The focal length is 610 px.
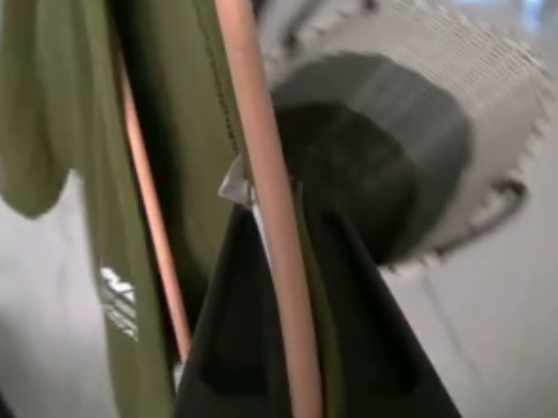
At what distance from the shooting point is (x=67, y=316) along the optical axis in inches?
40.90

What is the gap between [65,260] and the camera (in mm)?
1061

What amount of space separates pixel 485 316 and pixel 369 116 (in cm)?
48.8

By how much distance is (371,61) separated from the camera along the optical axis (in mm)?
971

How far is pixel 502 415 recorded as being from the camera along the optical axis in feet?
4.036

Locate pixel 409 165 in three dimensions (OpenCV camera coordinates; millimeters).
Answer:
(233, -78, 1130)

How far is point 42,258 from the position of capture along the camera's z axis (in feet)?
3.444

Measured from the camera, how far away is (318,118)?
1.137m

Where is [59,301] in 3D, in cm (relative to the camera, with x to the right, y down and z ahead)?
(-38.4, 16.2, 104.1)

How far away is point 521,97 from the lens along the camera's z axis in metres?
0.905

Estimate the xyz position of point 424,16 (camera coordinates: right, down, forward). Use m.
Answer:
(0.195, -0.261, 0.848)

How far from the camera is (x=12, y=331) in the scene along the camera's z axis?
39.64 inches

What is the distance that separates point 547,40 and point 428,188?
68.3 centimetres

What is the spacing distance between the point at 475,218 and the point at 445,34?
0.288 m

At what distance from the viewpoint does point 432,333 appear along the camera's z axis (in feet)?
4.032
